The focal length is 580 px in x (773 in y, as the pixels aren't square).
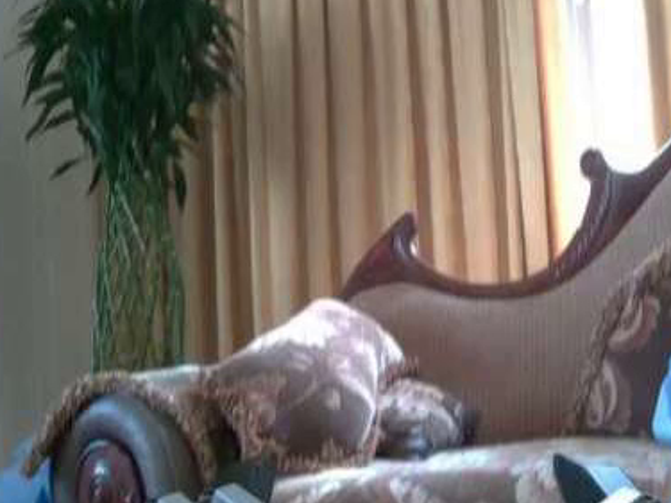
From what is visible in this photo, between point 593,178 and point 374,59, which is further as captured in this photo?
point 374,59

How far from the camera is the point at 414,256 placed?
1846 mm

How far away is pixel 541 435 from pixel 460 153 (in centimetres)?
112.4

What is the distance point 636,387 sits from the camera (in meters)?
1.209

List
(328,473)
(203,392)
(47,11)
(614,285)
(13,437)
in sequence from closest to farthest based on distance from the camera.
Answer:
(328,473) → (203,392) → (614,285) → (47,11) → (13,437)

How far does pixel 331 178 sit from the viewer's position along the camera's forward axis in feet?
8.704

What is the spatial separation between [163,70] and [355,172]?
35.19 inches

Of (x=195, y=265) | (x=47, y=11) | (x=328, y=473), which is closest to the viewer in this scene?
(x=328, y=473)

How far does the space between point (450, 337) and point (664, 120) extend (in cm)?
109.3

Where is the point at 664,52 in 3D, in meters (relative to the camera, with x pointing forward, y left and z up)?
(2.071, -1.217, 0.551)

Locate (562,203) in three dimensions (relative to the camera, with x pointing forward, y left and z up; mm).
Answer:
(2169, -870, 139)

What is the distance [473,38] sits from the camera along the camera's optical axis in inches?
93.89

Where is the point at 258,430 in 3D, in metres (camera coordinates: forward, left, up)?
(1.048, 0.136, -0.241)

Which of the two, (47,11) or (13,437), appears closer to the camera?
(47,11)

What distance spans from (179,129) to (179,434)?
1622 millimetres

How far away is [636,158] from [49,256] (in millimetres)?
2474

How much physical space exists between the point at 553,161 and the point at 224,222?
5.055ft

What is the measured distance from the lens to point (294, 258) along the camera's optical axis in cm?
273.0

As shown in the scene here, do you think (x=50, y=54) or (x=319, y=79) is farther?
(x=319, y=79)

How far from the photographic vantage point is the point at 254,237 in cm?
281.6

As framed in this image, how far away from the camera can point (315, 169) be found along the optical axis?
8.803 feet

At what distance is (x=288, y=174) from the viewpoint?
8.978 feet

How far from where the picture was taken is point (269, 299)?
2.770 metres
